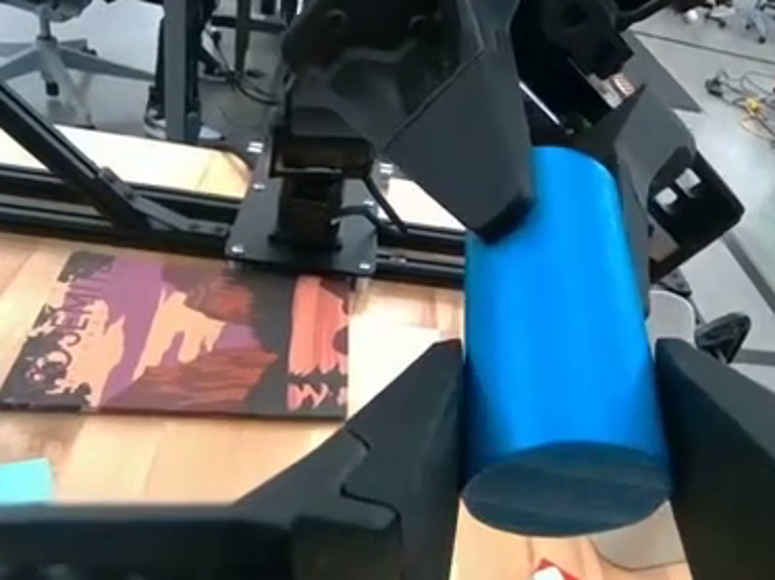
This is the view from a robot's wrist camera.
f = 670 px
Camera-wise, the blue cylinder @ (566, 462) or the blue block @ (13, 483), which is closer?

From the camera's viewpoint, the closer of the blue cylinder @ (566, 462) and the blue block @ (13, 483) is the blue cylinder.

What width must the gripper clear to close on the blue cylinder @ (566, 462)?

The width of the blue cylinder @ (566, 462) is 2.7 centimetres.

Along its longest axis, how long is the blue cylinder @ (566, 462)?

Lengthwise, the blue cylinder @ (566, 462) comes in at around 6.6 centimetres.

